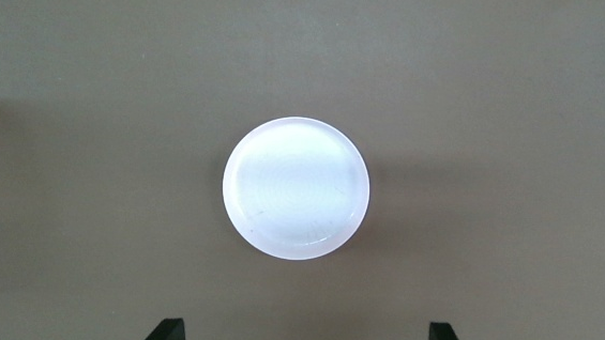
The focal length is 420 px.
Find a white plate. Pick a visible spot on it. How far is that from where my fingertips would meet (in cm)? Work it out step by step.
Where the fingertips would meet: at (310, 332), depth ~ 16.4 cm
White plate: at (296, 176), depth ~ 54.0 cm
Forward = object depth - fingertip depth = 54.0 - 16.4 = 37.6 cm
Right of the fingertips ~ -4.3 cm
Down from the fingertips ~ -6.5 cm
Straight-line distance = sqrt(forward**2 + right**2 + down**2) = sqrt(37.6**2 + (-4.3)**2 + (-6.5)**2) = 38.4 cm
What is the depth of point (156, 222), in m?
0.550
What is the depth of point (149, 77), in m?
0.514
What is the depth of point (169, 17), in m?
0.501
